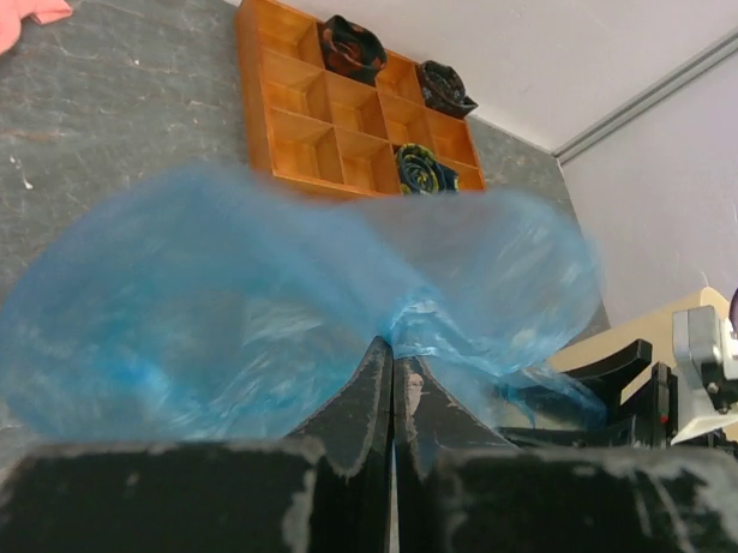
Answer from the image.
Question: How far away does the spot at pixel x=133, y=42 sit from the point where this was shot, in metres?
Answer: ~0.551 m

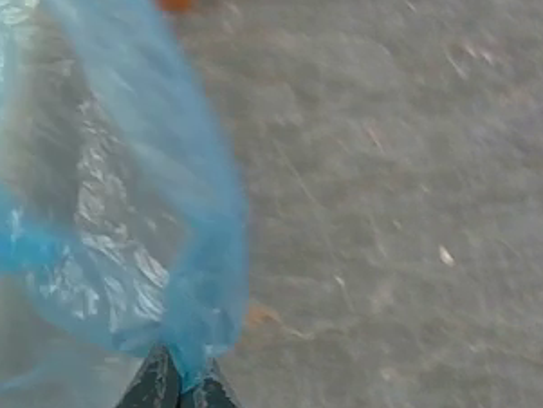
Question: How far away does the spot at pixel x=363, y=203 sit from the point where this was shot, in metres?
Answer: ~0.475 m

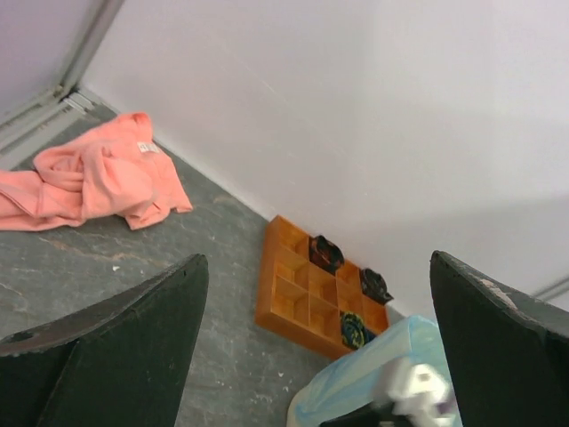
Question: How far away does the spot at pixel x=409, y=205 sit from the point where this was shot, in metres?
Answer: ~0.878 m

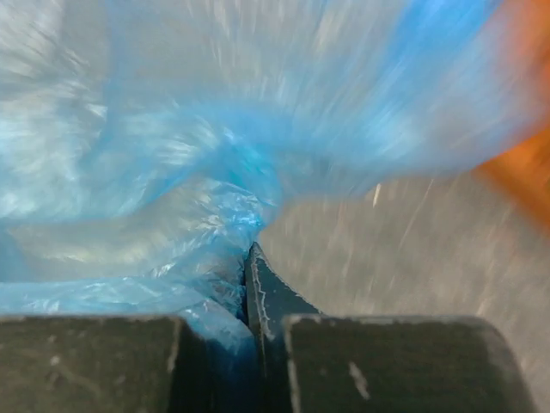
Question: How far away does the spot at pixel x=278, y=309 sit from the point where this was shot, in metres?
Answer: ~0.080 m

